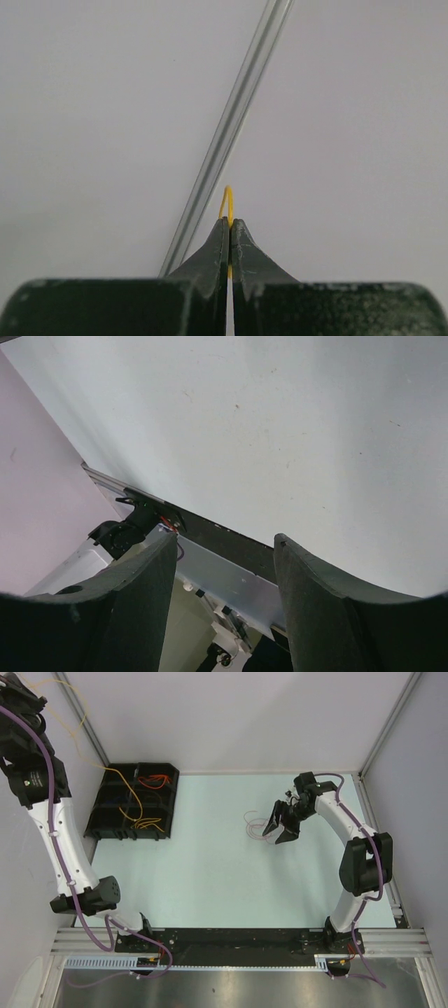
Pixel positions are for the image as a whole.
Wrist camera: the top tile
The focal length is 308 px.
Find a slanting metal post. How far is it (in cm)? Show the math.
Location: (239, 118)
Edges: (214, 133), (234, 141)
Size in the image = √((234 − 214)² + (141 − 133)²) = 22 px
True size ≈ 3.8 cm
Depth = focal length × true size / size in the image = 308 × 3.8 / 22 = 53.2 cm
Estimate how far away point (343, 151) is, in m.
0.49
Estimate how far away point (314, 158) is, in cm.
50.6
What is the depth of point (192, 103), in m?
0.48
